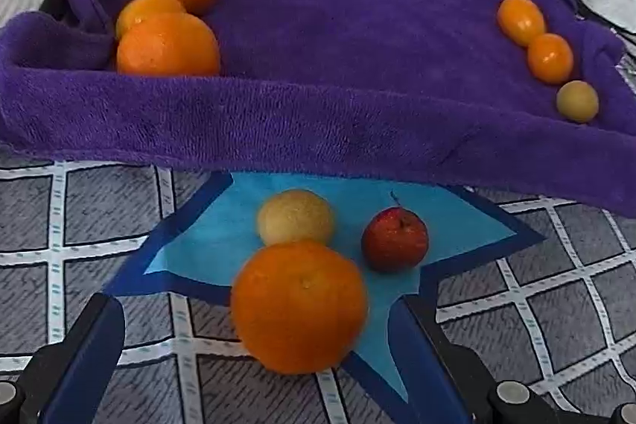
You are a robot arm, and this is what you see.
To give the red fruit located at <395, 241> more sideways clearance from the yellow fruit located at <296, 214>, which way should the red fruit located at <395, 241> be slid in the image, left or right?
Answer:
Right
If you flipped this picture across its vertical axis, on which side of the red fruit located at <395, 241> would the yellow fruit located at <296, 214> be: left or right?
Answer:
Right
